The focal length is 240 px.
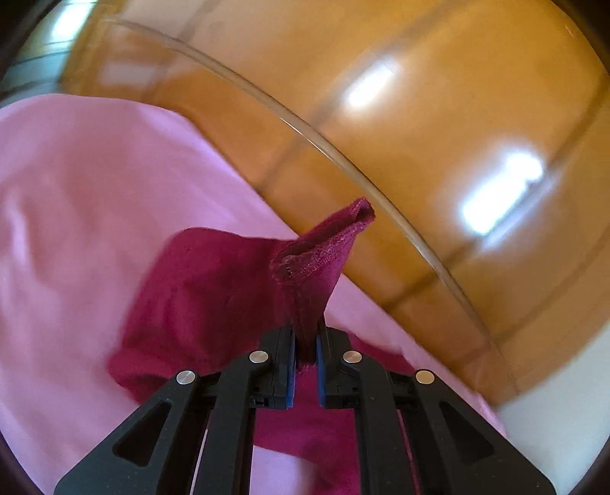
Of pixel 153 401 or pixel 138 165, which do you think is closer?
pixel 153 401

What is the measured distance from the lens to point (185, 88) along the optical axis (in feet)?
1.144

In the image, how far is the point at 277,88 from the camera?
0.335 metres

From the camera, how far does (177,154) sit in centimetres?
31.3

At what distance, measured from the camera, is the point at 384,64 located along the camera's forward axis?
0.278m

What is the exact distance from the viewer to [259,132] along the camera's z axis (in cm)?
38.6

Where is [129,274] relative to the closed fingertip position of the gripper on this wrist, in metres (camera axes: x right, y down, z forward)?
(-0.154, -0.017, 0.034)

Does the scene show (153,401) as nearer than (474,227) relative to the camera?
Yes

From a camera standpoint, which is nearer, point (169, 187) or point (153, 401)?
point (153, 401)

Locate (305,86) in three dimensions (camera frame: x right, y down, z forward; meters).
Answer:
(0.002, -0.285, 0.326)

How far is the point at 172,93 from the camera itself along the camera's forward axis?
355mm

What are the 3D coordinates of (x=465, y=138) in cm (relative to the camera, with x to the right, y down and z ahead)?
(28.3, -20.6, 30.8)

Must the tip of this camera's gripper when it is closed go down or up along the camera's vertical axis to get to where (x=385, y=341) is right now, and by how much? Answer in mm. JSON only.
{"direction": "down", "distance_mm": 127}

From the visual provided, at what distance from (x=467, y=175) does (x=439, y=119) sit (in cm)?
11.6

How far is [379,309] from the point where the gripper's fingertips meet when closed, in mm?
384

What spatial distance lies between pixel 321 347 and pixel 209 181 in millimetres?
331

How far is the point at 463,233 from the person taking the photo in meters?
0.403

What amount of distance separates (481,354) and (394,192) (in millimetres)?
630

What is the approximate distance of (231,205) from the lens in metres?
0.344

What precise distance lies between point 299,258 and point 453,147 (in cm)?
40.2

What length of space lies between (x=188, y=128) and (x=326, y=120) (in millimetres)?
261

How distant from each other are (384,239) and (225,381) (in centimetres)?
43.6

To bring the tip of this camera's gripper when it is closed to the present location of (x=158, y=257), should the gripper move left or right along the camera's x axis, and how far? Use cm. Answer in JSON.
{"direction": "left", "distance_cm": 14.1}

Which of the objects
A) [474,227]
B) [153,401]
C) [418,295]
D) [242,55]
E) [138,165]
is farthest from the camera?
[418,295]

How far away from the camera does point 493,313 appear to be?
1.574 ft

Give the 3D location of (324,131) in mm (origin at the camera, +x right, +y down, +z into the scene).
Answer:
(33, -212, 366)

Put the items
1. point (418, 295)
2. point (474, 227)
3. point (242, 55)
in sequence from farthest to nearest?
point (418, 295) > point (474, 227) > point (242, 55)
